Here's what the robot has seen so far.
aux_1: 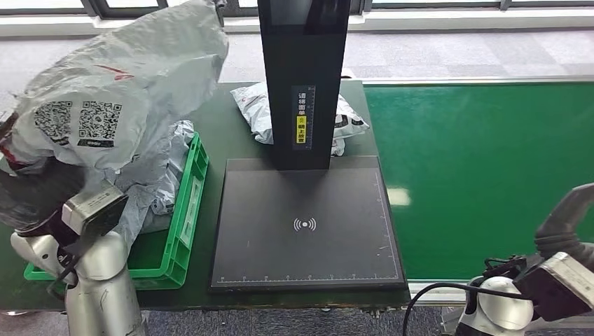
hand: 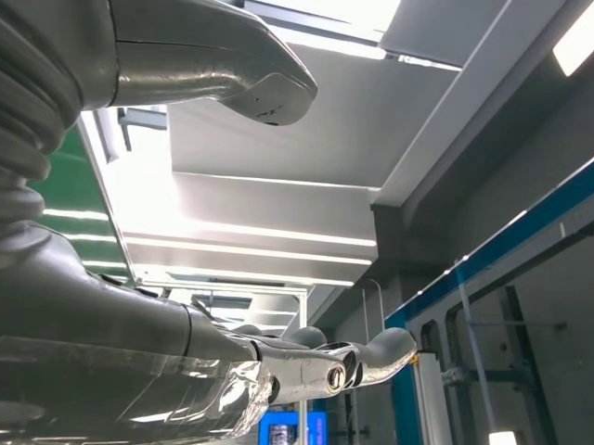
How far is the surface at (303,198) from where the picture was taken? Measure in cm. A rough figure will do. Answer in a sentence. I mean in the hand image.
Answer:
It's about 524 cm away.
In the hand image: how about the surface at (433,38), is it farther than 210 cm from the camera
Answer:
yes
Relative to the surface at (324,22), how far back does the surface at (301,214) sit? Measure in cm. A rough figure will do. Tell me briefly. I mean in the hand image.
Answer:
Estimated 190 cm.
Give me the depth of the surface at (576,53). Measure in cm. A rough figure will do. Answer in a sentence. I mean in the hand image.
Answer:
It's roughly 173 cm from the lens.
